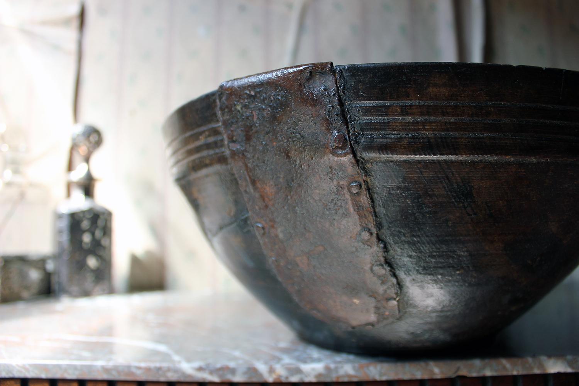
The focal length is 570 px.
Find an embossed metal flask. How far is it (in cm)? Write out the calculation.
Location: (82, 226)
Opposite edges: (82, 295), (83, 125)
Span in pixels = √((83 − 82)² + (295 − 125)²) = 170 px
Real span ≈ 20.0 cm
Depth = focal length × real span ÷ span in pixels = 570 × 20.0 ÷ 170 = 67.1 cm
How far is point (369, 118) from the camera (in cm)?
29.5
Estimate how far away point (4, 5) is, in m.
0.751
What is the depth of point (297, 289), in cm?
33.4
